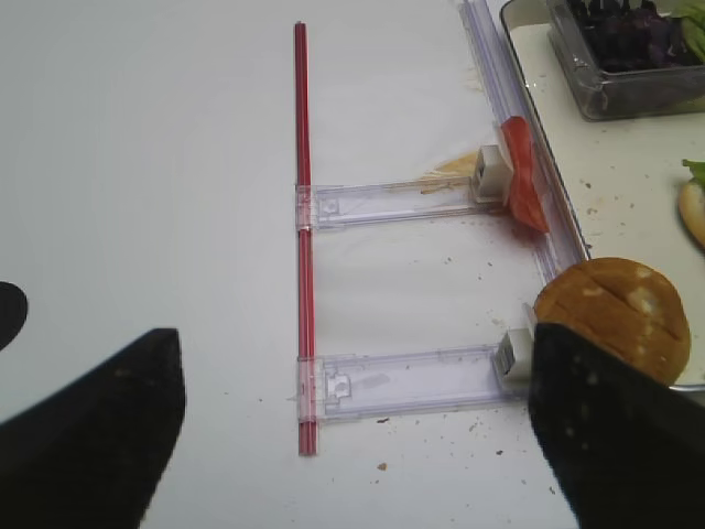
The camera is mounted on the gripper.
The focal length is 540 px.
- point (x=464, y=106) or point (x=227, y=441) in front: point (x=227, y=441)
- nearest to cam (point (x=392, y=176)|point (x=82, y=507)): point (x=82, y=507)
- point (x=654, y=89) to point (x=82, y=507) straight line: 437 mm
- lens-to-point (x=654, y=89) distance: 398 mm
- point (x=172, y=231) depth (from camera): 383 mm
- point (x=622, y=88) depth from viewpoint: 395 mm
